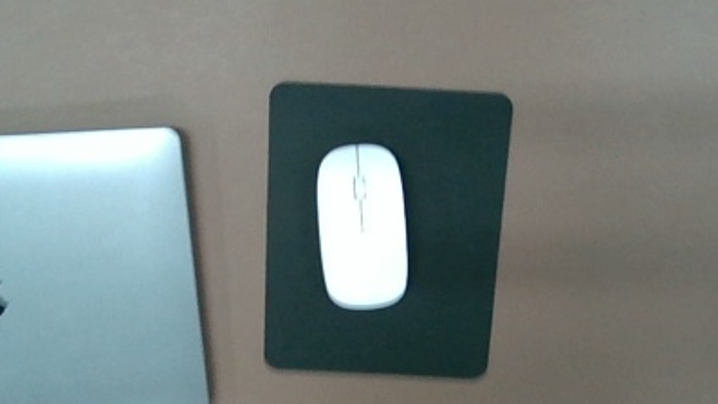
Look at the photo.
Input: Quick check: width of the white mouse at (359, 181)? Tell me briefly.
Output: The physical width of the white mouse at (359, 181) comes out to 5.6 cm.
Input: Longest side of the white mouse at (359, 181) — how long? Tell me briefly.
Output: Taking its longest dimension, the white mouse at (359, 181) measures about 11.0 cm.
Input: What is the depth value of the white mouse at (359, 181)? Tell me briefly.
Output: The white mouse at (359, 181) appears at a camera distance of 46.1 cm.
